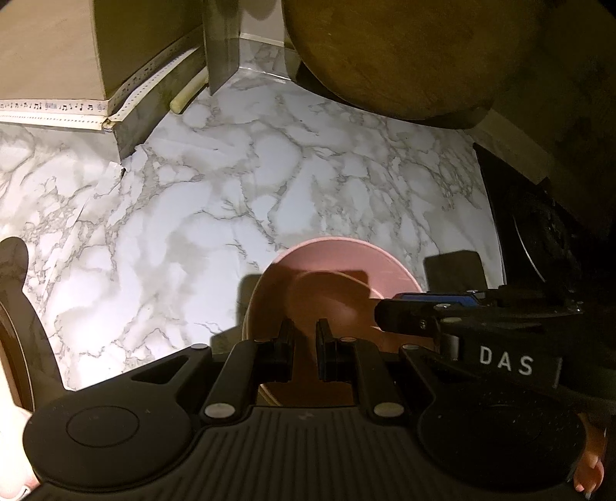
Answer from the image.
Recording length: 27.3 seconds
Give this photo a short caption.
Robot gripper over a kitchen counter

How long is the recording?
The recording is 27.3 seconds long.

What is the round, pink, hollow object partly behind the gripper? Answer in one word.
Bowl

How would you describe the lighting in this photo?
The light is uneven, with a brighter countertop and deep shadows toward the right side.

what is distance of the surface at (x=323, y=29) to the camera
Give it in metres. A rough figure will do. Answer in JSON.
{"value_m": 0.27}

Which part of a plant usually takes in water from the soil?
The roots

Quick check: how far is the spot located at (x=346, y=253) from the round wooden board located at (x=404, y=50), in metres? A rough figure will do. Answer in JSON.
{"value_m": 0.31}

